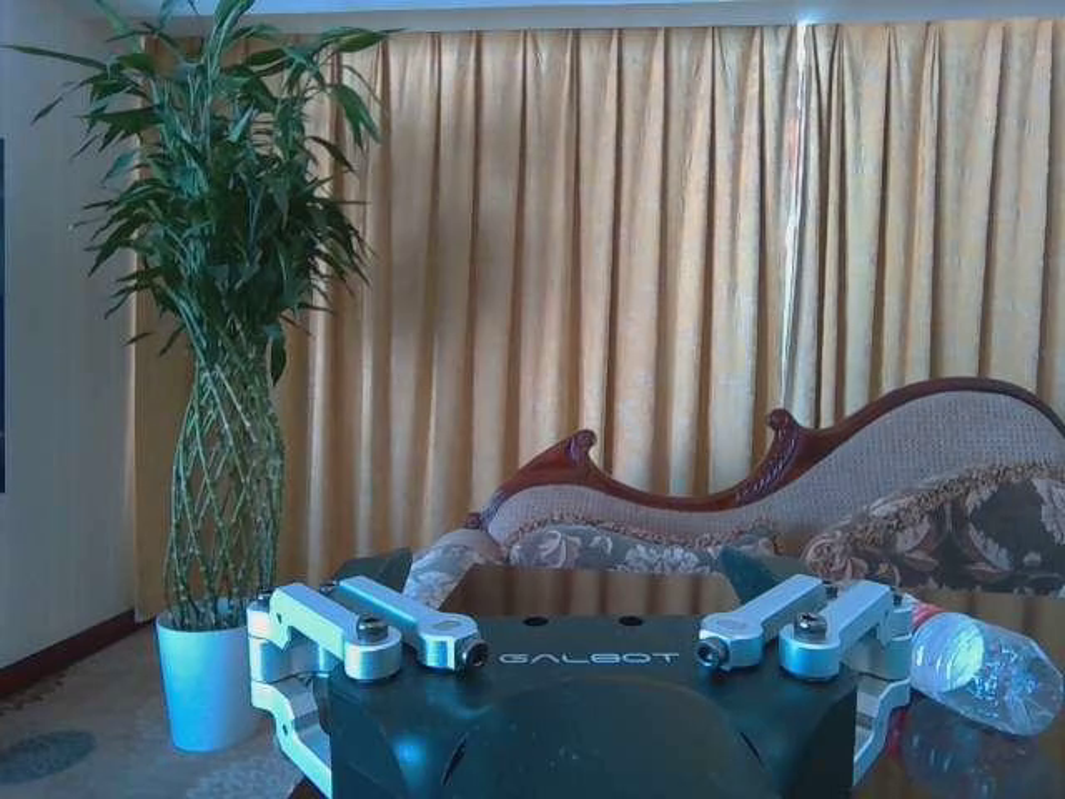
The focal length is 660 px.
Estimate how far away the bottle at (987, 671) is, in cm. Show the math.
Real size: about 6.3 cm
Endpoints: (968, 720), (1005, 627)
Size in the image = sqrt((1005 - 968)^2 + (720 - 627)^2) = 100 px
Depth = focal length * real size / size in the image = 660 * 6.3 / 100 = 41.6 cm
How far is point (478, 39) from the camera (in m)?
2.45
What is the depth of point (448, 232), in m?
2.48
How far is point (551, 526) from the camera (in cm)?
167.9
